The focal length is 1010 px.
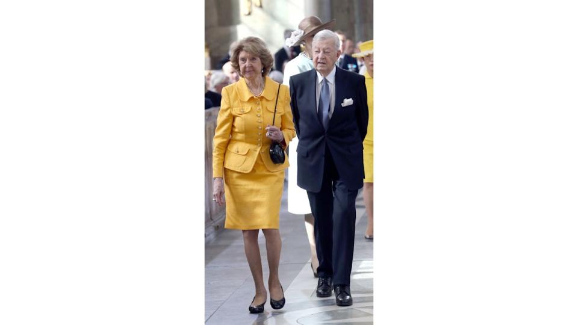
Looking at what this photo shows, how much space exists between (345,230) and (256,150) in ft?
2.39

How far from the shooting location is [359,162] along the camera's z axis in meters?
6.16

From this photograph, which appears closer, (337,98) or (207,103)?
(337,98)

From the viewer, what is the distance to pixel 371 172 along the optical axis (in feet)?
27.4

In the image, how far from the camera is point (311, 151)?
619cm

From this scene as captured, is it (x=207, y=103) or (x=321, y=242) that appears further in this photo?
(x=207, y=103)

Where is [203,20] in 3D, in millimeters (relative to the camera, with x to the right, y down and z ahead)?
(-383, -632, 4508)

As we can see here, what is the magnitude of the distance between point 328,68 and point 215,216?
157 inches

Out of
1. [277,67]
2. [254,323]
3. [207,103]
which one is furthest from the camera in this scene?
[277,67]

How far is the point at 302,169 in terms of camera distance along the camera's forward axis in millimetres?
6270

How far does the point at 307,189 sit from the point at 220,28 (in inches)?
686

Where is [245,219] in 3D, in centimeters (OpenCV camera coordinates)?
(-26, 34, 602)

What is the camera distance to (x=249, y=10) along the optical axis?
23.5 meters

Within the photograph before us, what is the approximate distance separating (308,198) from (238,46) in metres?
1.20

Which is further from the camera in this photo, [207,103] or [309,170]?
[207,103]

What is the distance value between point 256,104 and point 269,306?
1.31 metres

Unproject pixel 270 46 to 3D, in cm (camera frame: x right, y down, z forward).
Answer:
(-44, -270, 2356)

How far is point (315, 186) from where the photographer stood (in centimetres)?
621

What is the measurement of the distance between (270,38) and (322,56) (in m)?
17.7

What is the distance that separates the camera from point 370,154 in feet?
27.7

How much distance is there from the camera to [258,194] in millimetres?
6012

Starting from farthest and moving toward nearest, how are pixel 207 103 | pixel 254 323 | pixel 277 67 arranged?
pixel 277 67, pixel 207 103, pixel 254 323

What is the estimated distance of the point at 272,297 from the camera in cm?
613
